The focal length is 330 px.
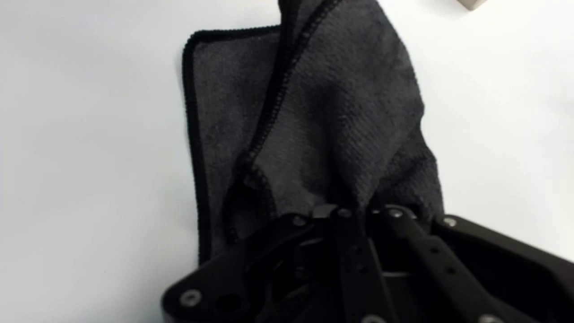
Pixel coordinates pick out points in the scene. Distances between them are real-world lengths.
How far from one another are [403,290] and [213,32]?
0.177 m

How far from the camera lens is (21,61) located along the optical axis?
19.4 cm

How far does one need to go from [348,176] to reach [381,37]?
0.060 metres

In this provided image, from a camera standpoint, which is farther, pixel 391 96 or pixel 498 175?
pixel 498 175

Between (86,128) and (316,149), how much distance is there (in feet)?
0.431

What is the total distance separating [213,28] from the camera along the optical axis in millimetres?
208

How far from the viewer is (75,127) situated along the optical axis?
0.602 feet

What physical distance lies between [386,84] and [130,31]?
16.2cm

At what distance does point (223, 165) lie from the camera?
0.168m

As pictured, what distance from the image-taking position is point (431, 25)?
0.219 m

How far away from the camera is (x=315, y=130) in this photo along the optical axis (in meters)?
0.145

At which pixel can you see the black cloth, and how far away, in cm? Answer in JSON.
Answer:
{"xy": [350, 103], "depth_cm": 13.1}

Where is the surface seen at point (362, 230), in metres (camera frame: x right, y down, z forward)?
(0.025, 0.023, 0.112)

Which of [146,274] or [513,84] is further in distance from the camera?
[513,84]

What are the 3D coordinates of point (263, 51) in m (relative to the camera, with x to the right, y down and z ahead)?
(-0.015, -0.064, 0.190)

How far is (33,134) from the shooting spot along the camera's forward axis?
0.594 ft

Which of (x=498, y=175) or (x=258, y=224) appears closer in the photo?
(x=258, y=224)

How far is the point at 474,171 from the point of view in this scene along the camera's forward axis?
0.188m
